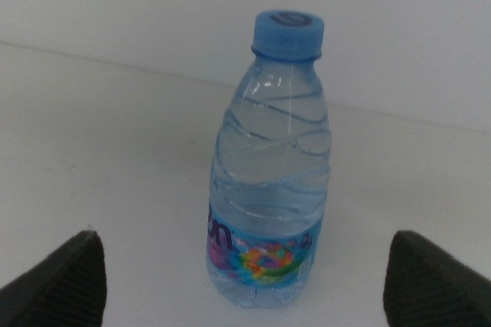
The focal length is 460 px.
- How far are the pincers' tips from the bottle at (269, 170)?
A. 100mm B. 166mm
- A.
